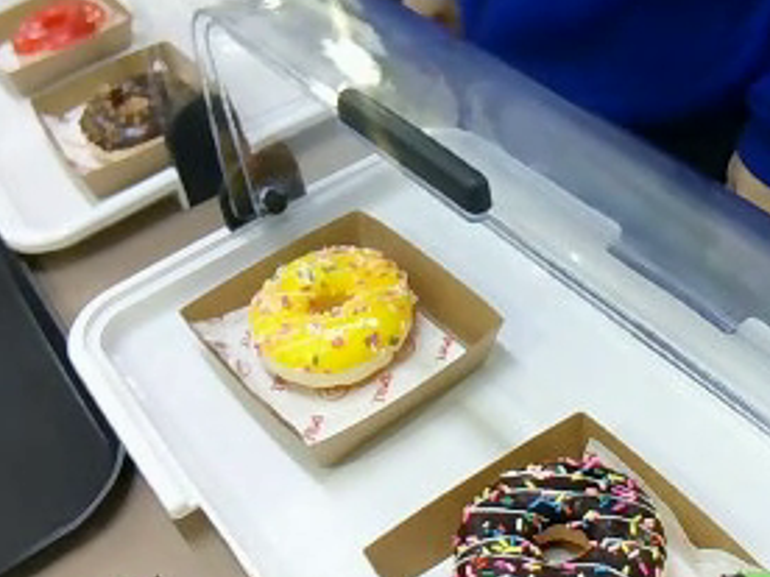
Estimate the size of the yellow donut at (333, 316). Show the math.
Actual size ~ 9.4 cm
Opposite edges: (249, 317), (411, 317)
Apparent size = 411 - 249 = 162 px
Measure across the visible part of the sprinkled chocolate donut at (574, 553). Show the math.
Actual size ~ 9.2 cm
Opposite edges: (456, 553), (665, 553)
Apparent size = 665 - 456 = 209 px
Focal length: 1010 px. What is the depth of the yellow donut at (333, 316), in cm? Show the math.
Depth = focal length * actual size / apparent size = 1010 * 9.4 / 162 = 58.6 cm
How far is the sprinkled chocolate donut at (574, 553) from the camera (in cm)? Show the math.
Depth = focal length * actual size / apparent size = 1010 * 9.2 / 209 = 44.5 cm
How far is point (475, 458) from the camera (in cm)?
51.1
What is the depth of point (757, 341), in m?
0.333
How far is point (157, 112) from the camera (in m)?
0.734
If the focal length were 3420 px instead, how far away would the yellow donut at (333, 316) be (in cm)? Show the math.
Depth = focal length * actual size / apparent size = 3420 * 9.4 / 162 = 198.4 cm
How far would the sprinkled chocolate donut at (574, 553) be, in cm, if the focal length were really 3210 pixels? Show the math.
Depth = focal length * actual size / apparent size = 3210 * 9.2 / 209 = 141.3 cm
